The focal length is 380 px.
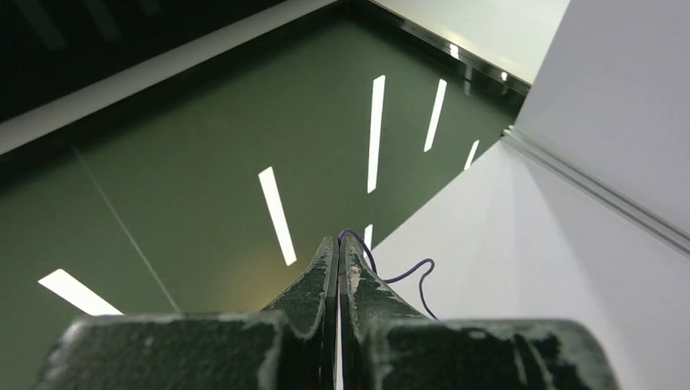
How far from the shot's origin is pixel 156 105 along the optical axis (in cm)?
116.8

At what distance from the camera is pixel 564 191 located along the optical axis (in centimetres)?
80.9

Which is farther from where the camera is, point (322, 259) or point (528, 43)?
point (528, 43)

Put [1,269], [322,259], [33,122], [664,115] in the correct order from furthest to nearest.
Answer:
[33,122], [1,269], [664,115], [322,259]

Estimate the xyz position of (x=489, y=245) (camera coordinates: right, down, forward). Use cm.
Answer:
(28.4, 10.1, 74.0)

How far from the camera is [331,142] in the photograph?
1.14 m

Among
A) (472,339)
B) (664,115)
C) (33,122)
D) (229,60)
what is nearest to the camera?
(472,339)

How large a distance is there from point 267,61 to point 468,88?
0.72 m

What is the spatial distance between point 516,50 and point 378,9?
1.757 ft

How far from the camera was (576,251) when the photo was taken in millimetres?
731

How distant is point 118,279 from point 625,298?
103.0 centimetres

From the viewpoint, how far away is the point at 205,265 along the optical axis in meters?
0.88

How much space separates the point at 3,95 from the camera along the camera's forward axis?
0.99 meters

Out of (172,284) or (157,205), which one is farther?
(157,205)

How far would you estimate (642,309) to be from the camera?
664 millimetres

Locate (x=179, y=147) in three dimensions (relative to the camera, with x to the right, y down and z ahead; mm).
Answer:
(-476, -136, 1075)

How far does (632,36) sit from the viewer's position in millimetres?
595

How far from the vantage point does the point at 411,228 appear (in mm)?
765

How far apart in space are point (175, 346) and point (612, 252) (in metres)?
0.88

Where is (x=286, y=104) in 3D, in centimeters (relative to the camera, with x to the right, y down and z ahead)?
(-19.0, -29.3, 121.5)

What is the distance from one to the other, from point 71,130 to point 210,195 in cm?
45.0

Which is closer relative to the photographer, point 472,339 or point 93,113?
point 472,339

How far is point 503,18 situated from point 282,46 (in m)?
0.82
